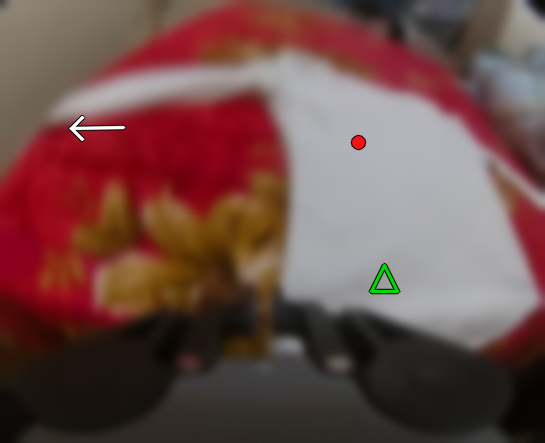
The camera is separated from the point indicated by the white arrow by 25.7 cm.
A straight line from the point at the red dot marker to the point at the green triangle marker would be 18.9 cm long.
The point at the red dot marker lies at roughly 31.4 cm from the camera.
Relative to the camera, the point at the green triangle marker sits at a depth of 21.8 cm.
